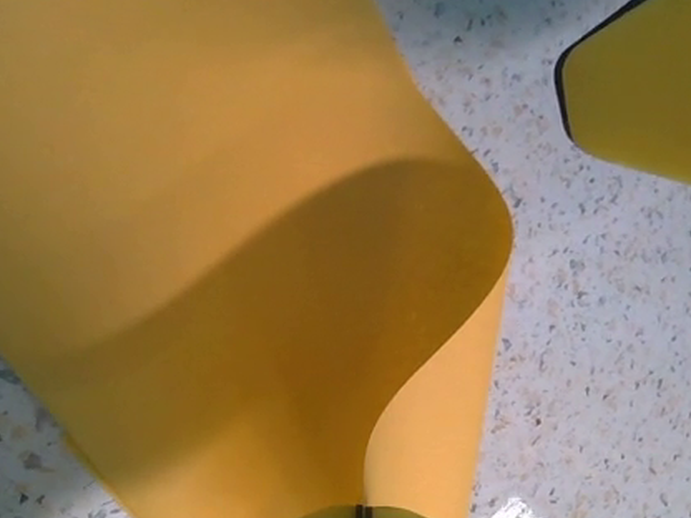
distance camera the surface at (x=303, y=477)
13.1 cm.
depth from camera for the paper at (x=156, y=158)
11.4 cm.
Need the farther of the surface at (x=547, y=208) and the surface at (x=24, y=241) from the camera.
The surface at (x=547, y=208).
